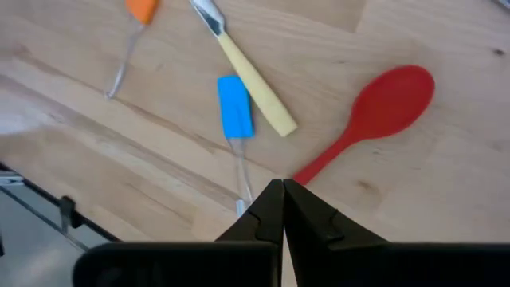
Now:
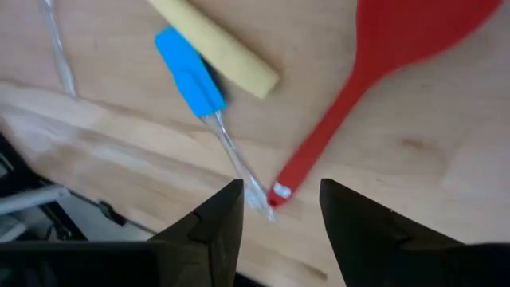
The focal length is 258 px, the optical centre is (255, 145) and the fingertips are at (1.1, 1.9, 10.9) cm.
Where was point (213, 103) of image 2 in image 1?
[244, 131]
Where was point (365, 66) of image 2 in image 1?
[351, 132]
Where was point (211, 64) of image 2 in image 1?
[257, 108]
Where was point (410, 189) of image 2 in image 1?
[356, 216]
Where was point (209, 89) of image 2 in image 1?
[245, 122]
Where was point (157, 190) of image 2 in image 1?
[146, 194]
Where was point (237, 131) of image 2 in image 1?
[251, 155]
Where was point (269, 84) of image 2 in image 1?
[290, 129]
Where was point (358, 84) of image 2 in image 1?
[345, 142]
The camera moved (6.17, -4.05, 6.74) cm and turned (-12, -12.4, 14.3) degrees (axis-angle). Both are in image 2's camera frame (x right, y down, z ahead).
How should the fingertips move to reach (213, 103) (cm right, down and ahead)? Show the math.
Match in image 1: (244, 131)
Lens distortion: small
With the camera's turn undone = (244, 131) rotated by (12, 12.4, -14.3) degrees = (290, 71)
Parallax in x = 290 − 213 = 77 px
Pixels from centre = 290 − 255 = 35 px
Depth = (focal length × move right − pixels from centre × move ahead) / parallax = (258 × 6.17 − 35 × 6.74) / 77 = (1591.86 − 235.9) / 77 = 1355.96 / 77 = 17.6 cm
Right of the camera = (x − centre x) × depth / focal length = (213 − 255) × 17.6 / 258 = -2.9 cm
Down from the camera = (y − centre y) × depth / focal length = (103 − 145) × 17.6 / 258 = -2.9 cm
From the fingertips = (right, down, depth) − fingertips = (-2.9, -2.9, 17.6) − (1.1, 1.9, 10.9) = (-4.0, -4.8, 6.7) cm
Is that point where the fingertips would close? no
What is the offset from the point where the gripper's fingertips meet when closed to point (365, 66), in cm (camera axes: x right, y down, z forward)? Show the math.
Match in image 1: (351, 132)
Lens distortion: small
With the camera's turn undone = (351, 132) rotated by (12, 12.4, -14.3) degrees = (412, 37)
Parallax in x = 412 − 365 = 47 px
Pixels from centre = 412 − 255 = 157 px
Depth = (focal length × move right − pixels from centre × move ahead) / parallax = (258 × 6.17 − 157 × 6.74) / 47 = (1591.86 − 1058.18) / 47 = 533.68 / 47 = 11.4 cm
Right of the camera = (x − centre x) × depth / focal length = (365 − 255) × 11.4 / 258 = 4.9 cm
Down from the camera = (y − centre y) × depth / focal length = (66 − 145) × 11.4 / 258 = -3.5 cm
From the fingertips = (right, down, depth) − fingertips = (4.9, -3.5, 11.4) − (1.1, 1.9, 10.9) = (3.8, -5.4, 0.5) cm
Is that point where the fingertips would close? no
